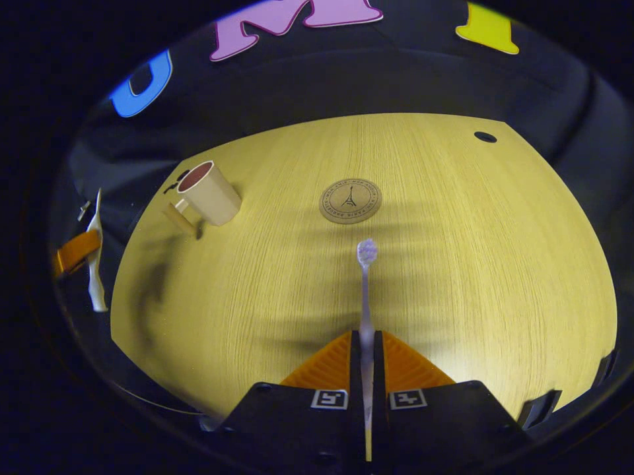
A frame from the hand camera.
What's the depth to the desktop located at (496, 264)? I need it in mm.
Measured from the camera, the desktop located at (496, 264) is 180 mm away.
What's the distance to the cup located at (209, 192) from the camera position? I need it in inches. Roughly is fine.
The depth of the cup located at (209, 192) is 12 in.
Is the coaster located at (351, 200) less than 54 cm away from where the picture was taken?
yes
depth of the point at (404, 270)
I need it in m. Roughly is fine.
The point at (404, 270) appears at a camera distance of 0.22 m.
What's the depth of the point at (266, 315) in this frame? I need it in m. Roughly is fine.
The estimated depth of the point at (266, 315) from the camera is 0.23 m.
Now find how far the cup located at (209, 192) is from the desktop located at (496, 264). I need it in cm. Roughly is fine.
The distance of the desktop located at (496, 264) from the cup located at (209, 192) is about 41 cm.
